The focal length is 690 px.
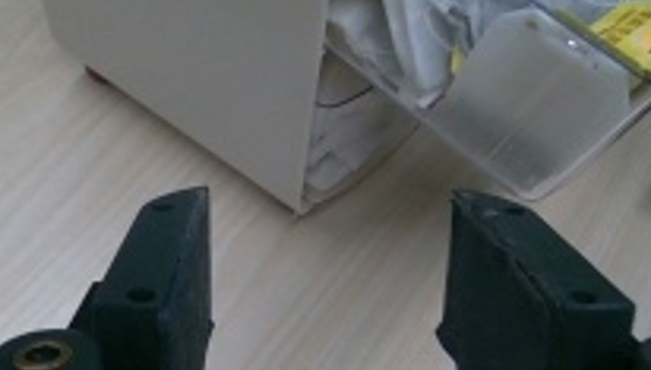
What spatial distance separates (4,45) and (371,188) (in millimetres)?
211

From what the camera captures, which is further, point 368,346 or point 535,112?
point 368,346

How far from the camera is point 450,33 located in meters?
0.21

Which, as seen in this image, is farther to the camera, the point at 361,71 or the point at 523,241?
the point at 361,71

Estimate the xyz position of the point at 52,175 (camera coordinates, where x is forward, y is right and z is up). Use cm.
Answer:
(31.0, -12.7, 0.4)

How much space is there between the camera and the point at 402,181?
12.86 inches

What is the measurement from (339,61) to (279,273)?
0.10 m

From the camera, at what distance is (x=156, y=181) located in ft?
1.03

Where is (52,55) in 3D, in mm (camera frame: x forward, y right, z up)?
(358, -146, 69)

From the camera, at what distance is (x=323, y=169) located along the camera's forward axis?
0.28 meters

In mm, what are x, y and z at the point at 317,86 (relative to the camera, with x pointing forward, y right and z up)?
(231, -3, 32)

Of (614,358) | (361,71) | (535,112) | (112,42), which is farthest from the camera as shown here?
(112,42)

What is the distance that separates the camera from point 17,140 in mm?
320

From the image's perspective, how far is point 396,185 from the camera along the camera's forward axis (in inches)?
12.81

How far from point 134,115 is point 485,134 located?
7.72 inches

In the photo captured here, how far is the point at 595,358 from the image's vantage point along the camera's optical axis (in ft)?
0.25

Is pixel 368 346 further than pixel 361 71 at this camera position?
Yes

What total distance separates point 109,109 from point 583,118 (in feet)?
0.77

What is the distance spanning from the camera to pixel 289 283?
0.29 m

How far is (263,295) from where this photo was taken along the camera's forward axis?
282 mm

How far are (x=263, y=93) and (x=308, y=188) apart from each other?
0.05 m

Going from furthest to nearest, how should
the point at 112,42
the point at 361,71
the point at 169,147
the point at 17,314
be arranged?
the point at 169,147, the point at 112,42, the point at 17,314, the point at 361,71

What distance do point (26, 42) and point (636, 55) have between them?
1.006 feet
